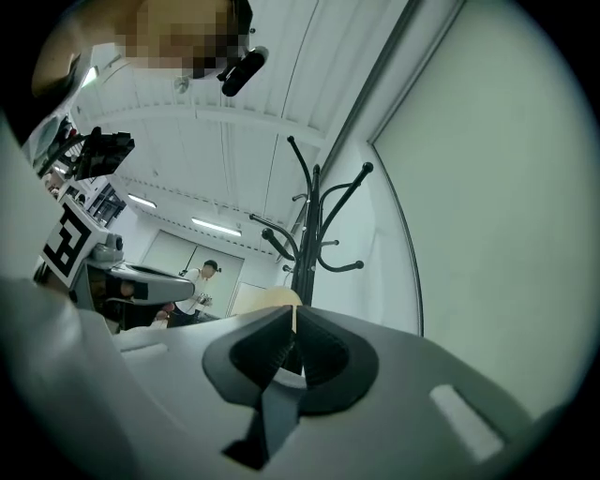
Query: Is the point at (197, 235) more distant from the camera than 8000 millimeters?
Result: No.
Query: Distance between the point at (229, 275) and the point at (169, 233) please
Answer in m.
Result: It's about 2.827 meters.
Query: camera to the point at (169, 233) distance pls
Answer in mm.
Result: I'd estimate 4045 millimeters.
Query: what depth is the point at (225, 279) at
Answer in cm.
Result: The depth is 397.2 centimeters.
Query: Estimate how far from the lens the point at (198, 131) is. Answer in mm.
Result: The point at (198, 131) sits about 1399 millimeters away.
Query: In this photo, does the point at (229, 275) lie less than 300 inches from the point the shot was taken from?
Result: Yes.
